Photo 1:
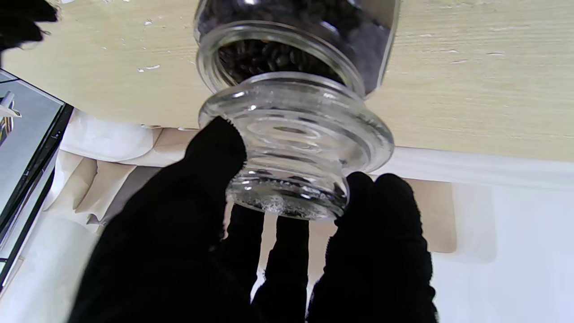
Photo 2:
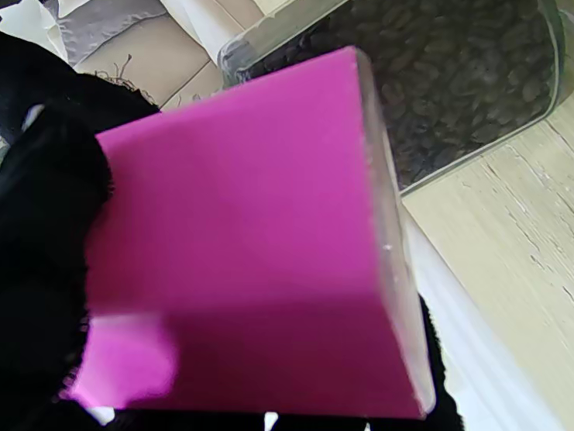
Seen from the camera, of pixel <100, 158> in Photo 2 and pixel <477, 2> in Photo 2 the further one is pixel <477, 2> in Photo 2.
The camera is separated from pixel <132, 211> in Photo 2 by 0.089 metres.
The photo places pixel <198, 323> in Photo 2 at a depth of 0.079 metres.
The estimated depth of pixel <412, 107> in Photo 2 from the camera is 0.182 metres.
